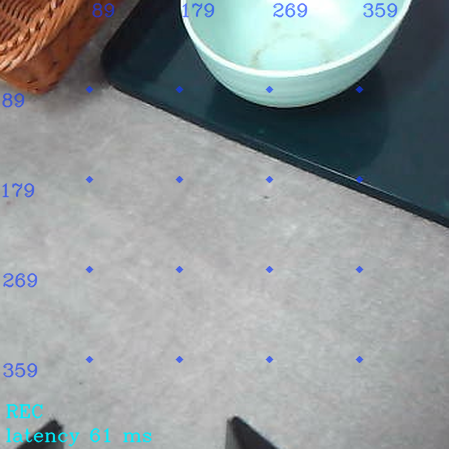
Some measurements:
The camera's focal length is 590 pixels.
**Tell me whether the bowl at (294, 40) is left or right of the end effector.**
Right.

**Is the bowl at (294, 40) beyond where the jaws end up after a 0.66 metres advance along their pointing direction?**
No.

